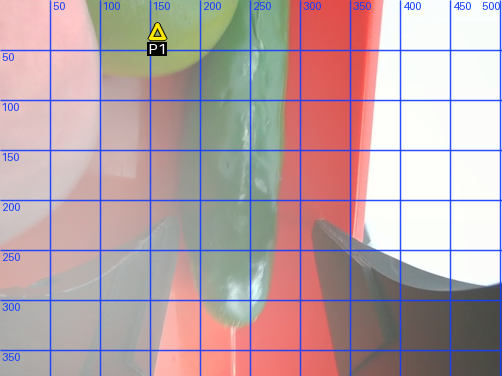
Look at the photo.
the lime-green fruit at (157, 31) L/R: left
